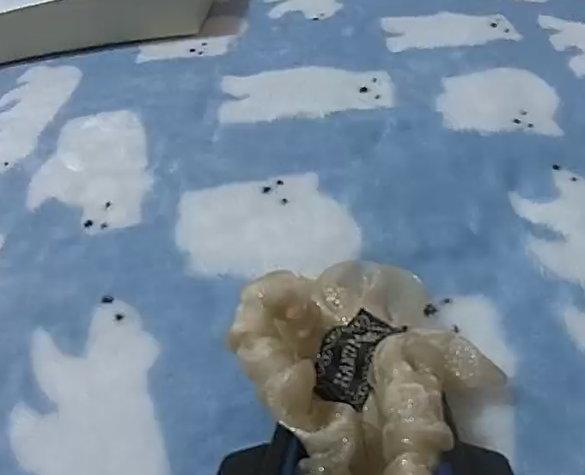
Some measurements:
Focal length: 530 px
Would you say the cream scrunchie at (x=360, y=392) sits under 60 mm away from the camera?
no
Does point (x=399, y=321) fall at a range of less than 200 mm from the camera?
yes
Looking at this photo, what's the depth of point (x=444, y=81) (millimeters)?
222 mm
i need the depth for point (x=95, y=315)
[millimeters]
149 mm
From this vantage point, how far off is point (x=156, y=167) (millimeters)?
194 mm
Give me the depth of point (x=485, y=171). [millimeters]
178 mm
Estimate the distance between the camera and point (x=65, y=258). [millimeters]
166 mm
